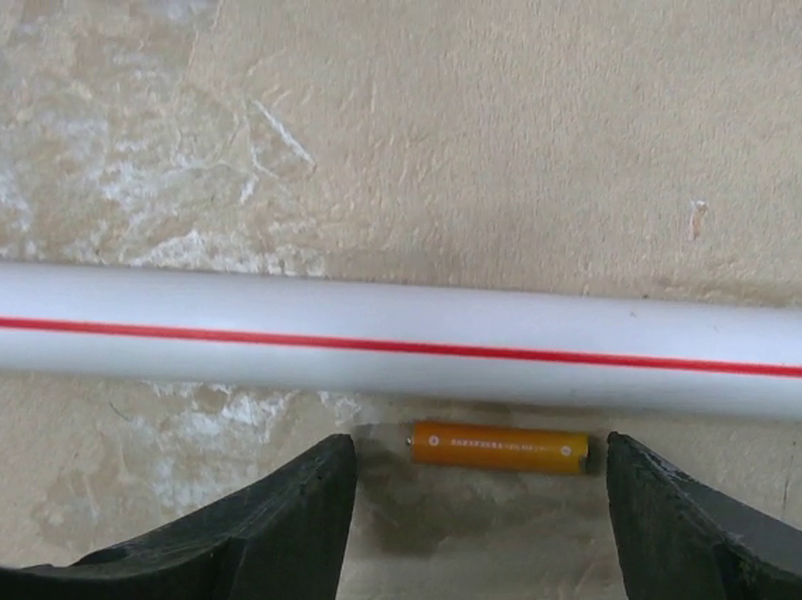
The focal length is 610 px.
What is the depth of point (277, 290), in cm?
13.0
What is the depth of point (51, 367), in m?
0.134
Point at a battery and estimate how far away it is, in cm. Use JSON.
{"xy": [445, 443], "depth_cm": 14.5}
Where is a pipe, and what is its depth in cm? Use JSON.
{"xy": [142, 323], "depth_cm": 12.6}
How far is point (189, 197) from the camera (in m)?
0.148
